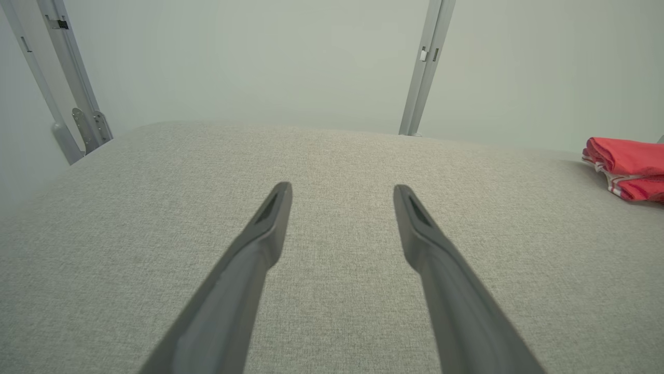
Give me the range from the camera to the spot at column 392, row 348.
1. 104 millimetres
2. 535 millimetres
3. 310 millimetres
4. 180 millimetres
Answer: 4
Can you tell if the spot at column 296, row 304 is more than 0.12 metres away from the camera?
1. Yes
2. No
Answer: 1
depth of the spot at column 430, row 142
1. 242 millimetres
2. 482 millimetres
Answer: 2
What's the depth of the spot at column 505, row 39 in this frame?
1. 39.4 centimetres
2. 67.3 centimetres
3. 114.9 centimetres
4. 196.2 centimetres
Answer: 2
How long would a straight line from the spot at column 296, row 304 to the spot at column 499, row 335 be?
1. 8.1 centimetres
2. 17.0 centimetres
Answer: 2
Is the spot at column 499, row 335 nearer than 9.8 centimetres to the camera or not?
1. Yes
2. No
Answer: 1
